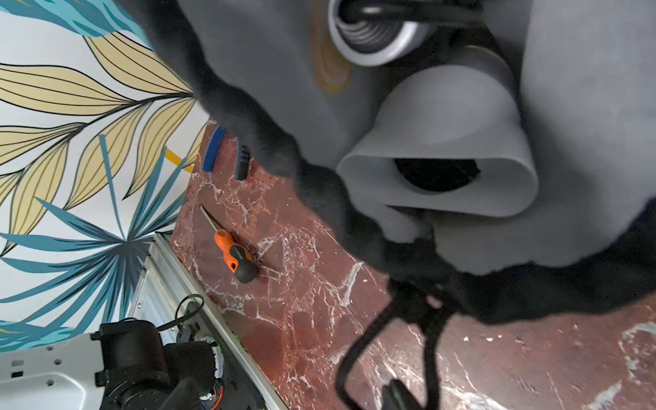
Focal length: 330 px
> what is distance of the spot at pixel <175, 286> to the camera
21.2 in
> What's the depth of the spot at pixel <158, 374> in this frame?
12.8 in
> Which is the far one, the spot at pixel <309, 303> or the spot at pixel <101, 110>?
The spot at pixel <101, 110>
> The spot at pixel <13, 346> and the spot at pixel <550, 346>: which of them is farther from the lens?
The spot at pixel <13, 346>
